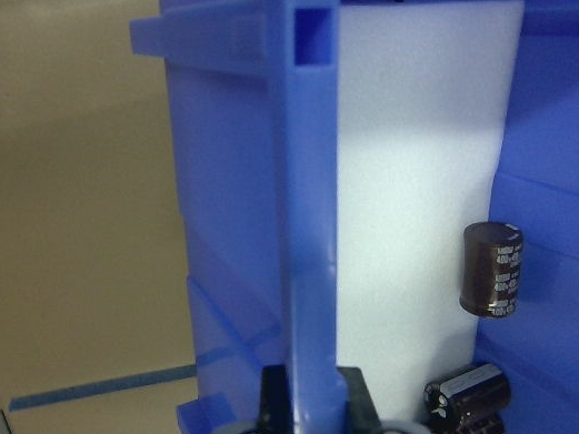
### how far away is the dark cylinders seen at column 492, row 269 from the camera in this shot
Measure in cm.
25.5 centimetres from the camera.

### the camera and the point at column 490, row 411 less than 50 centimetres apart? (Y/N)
Y.

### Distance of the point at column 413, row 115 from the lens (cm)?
The camera is 23.1 centimetres from the point at column 413, row 115.

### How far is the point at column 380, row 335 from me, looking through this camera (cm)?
Roughly 26.4 centimetres from the viewpoint.

